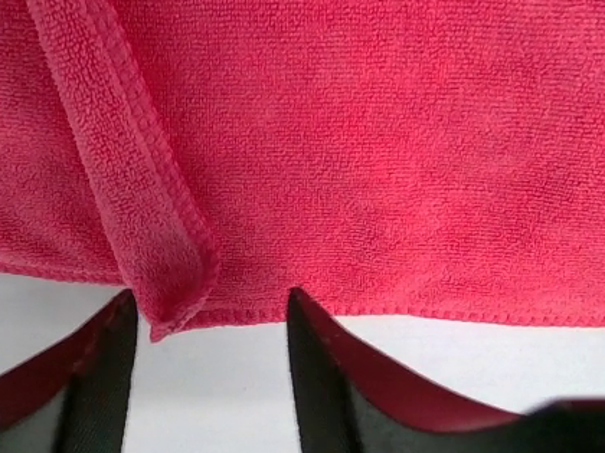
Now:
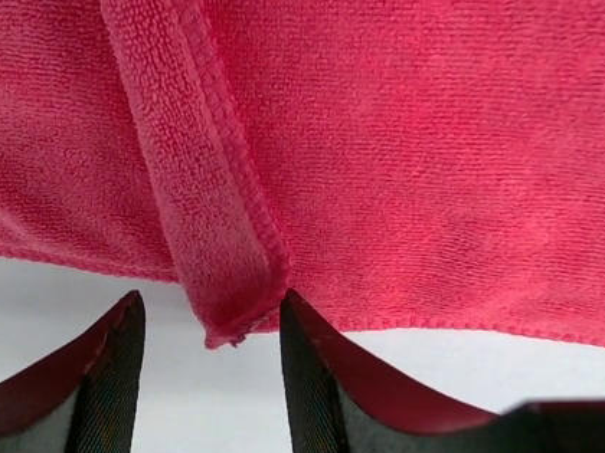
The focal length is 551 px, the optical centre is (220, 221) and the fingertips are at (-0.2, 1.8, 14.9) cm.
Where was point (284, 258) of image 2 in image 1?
[212, 251]
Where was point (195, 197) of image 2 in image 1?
[129, 197]
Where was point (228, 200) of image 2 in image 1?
[158, 199]
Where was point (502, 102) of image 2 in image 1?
[381, 107]
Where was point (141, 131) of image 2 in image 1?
[79, 141]
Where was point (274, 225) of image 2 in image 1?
[201, 222]
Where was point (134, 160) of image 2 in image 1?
[78, 171]
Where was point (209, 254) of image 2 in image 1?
[146, 250]
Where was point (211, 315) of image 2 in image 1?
[153, 310]
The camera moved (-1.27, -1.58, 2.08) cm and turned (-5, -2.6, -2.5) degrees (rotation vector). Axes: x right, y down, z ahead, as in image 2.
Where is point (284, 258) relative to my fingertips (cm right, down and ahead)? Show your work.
Same point in image 1: (212, 251)
Lens distortion: small
Without the rotation = (212, 251) rotated by (5, 2.6, 2.5) degrees = (237, 203)
Disparity in y = 203 - 258 = -55 px
Pixels from centre = 203 - 221 = -18 px
Depth = (focal length * move down - pixels from centre * move ahead) / disparity = (551 * (-1.58) - (-18) * 2.08) / (-55) = (-870.58 - (-37.44)) / (-55) = -833.14 / (-55) = 15.1 cm
Right of the camera = (x - centre x) * depth / focal length = (284 - 220) * 15.1 / 551 = 1.8 cm
Down from the camera = (y - centre y) * depth / focal length = (258 - 221) * 15.1 / 551 = 1.0 cm
From the fingertips = (right, down, depth) - fingertips = (1.8, 1.0, 15.1) - (-0.2, 1.8, 14.9) = (2.0, -0.8, 0.2) cm
If I closed now, would that point be between the fingertips? maybe
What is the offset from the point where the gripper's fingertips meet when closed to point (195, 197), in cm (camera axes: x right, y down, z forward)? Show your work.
Same point in image 1: (129, 197)
Lens distortion: small
Without the rotation = (129, 197) rotated by (5, 2.6, 2.5) degrees = (156, 145)
Disparity in y = 145 - 197 = -52 px
Pixels from centre = 145 - 221 = -76 px
Depth = (focal length * move down - pixels from centre * move ahead) / disparity = (551 * (-1.58) - (-76) * 2.08) / (-52) = (-870.58 - (-158.08)) / (-52) = -712.5 / (-52) = 13.7 cm
Right of the camera = (x - centre x) * depth / focal length = (195 - 220) * 13.7 / 551 = -0.6 cm
Down from the camera = (y - centre y) * depth / focal length = (197 - 221) * 13.7 / 551 = -0.6 cm
From the fingertips = (right, down, depth) - fingertips = (-0.6, -0.6, 13.7) - (-0.2, 1.8, 14.9) = (-0.4, -2.4, -1.2) cm
If I closed now, would that point be between the fingertips? no
